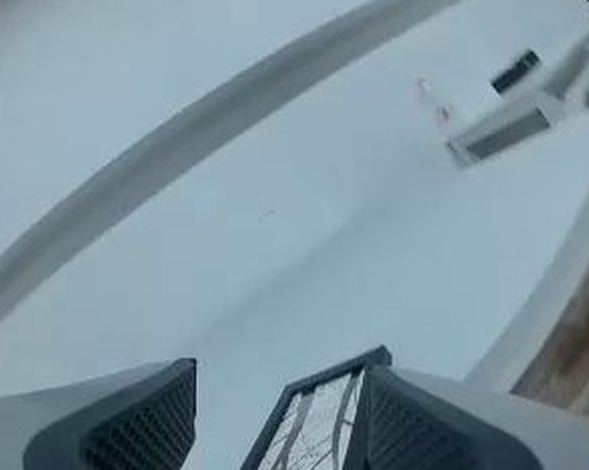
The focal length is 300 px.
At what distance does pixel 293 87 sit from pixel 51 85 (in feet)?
3.494

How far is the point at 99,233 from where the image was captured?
3.612ft

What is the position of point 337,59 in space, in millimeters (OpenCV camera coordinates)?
(199, -800, 1251)

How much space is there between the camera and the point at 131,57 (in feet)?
3.436

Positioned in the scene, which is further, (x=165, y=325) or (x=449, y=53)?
(x=449, y=53)

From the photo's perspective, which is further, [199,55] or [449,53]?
[449,53]

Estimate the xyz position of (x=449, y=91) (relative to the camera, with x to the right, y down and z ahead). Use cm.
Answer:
(75.4, -69.3, 129.1)

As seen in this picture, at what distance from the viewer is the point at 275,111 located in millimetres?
1205

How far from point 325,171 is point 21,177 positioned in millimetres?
1264

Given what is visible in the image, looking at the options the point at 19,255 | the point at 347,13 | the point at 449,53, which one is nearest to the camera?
the point at 19,255

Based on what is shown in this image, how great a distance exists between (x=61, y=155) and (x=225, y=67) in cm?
74.3

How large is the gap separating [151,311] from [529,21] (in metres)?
2.687

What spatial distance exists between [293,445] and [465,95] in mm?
1624

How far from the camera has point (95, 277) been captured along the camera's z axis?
42.72 inches

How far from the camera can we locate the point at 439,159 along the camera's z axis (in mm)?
1255

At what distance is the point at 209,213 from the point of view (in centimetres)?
115.0

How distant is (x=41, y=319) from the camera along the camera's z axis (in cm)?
104.1

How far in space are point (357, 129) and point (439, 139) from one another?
0.392 meters

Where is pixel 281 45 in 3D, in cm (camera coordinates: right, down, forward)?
(-5.1, -77.4, 110.7)

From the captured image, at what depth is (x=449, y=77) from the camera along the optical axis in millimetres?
1300

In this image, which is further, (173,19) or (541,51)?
(541,51)

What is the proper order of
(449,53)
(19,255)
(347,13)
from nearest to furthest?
(19,255) < (347,13) < (449,53)

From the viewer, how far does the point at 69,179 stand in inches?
39.09
